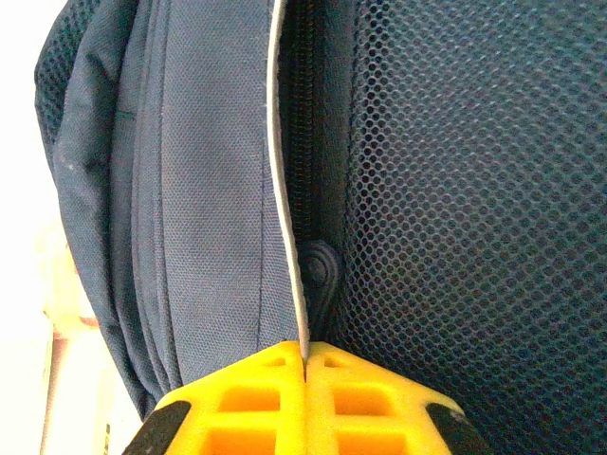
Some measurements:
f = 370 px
The z-distance from the camera to the spot at [518, 232] is 0.074 m.
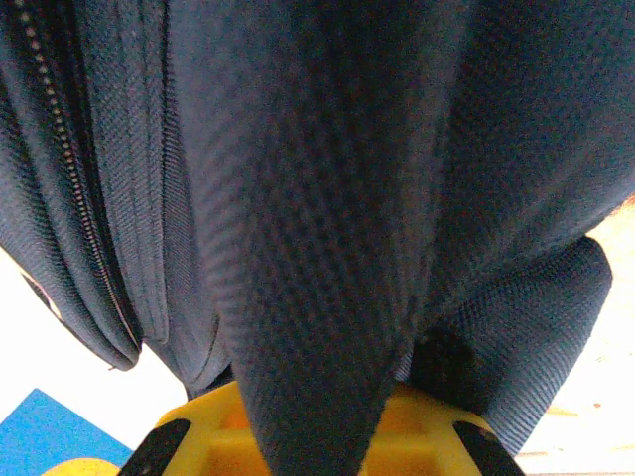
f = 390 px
The z-distance from the camera to the spot at [66, 438] is 0.644 m.
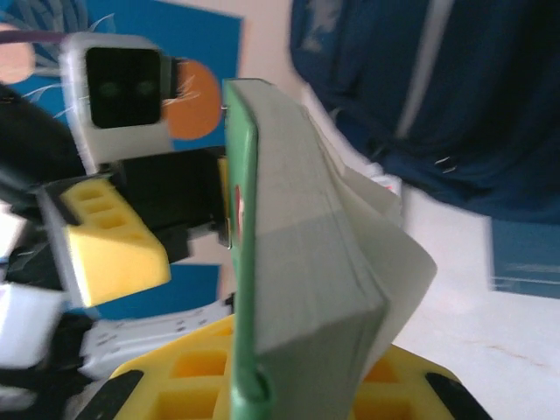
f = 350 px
The z-distance from the camera to the spot at [182, 240] is 0.217 m.
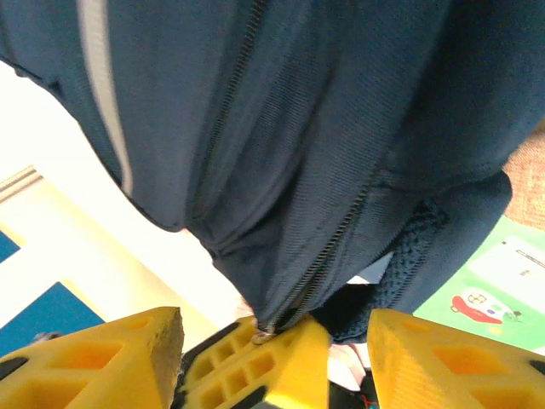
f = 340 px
The z-distance from the camera to the spot at [30, 175] is 0.782 m.
